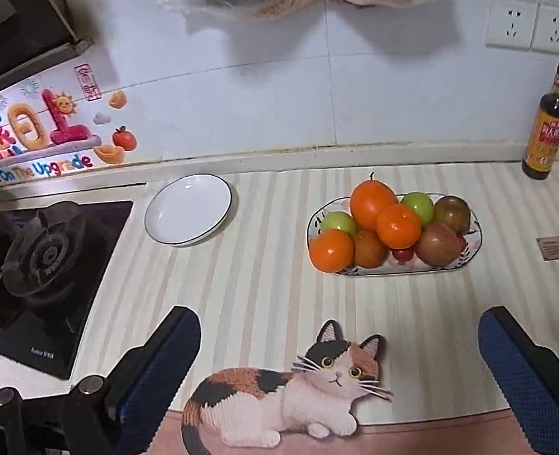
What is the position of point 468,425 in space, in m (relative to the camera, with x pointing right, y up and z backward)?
(0.220, -0.250, -0.346)

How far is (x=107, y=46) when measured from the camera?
537 millimetres

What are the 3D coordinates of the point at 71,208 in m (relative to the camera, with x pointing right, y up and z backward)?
(-0.460, 0.035, -0.685)

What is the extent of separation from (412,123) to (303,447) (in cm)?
56.1

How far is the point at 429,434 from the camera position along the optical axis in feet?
1.159

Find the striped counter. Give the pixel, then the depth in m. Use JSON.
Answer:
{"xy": [277, 294], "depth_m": 0.532}

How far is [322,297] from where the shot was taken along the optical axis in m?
0.515

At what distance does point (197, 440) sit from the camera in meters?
0.404

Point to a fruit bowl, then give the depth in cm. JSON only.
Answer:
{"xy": [472, 245], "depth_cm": 49.2}

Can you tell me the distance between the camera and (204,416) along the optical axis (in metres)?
0.425

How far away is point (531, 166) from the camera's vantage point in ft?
1.841

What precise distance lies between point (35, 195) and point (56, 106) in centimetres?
33.9

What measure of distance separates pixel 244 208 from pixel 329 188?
0.535 ft

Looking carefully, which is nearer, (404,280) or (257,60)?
(404,280)

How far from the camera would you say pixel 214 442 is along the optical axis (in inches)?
15.73

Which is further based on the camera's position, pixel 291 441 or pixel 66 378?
pixel 66 378

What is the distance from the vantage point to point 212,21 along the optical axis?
496 millimetres

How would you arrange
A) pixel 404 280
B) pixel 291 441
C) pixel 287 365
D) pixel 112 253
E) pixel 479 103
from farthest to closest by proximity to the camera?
pixel 112 253, pixel 479 103, pixel 404 280, pixel 287 365, pixel 291 441

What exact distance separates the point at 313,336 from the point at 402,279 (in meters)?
0.158
